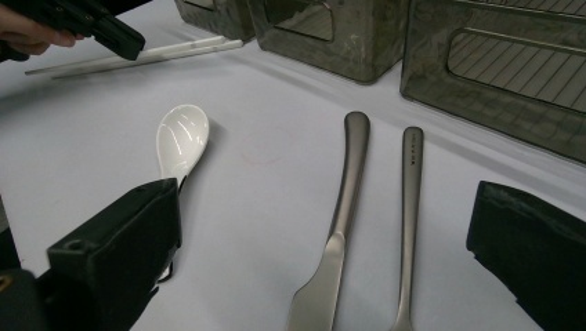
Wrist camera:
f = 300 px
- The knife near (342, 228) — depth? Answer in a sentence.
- The camera sees the knife near (342, 228) at a depth of 16.5 centimetres.
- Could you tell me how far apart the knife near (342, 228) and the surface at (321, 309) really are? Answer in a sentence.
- The estimated distance from the surface at (321, 309) to the knife near (342, 228) is 4.4 centimetres.
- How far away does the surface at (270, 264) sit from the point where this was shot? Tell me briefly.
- The surface at (270, 264) is at a depth of 16.1 centimetres.
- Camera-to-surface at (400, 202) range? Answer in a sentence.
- The z-distance from the camera to the surface at (400, 202) is 17.3 centimetres.
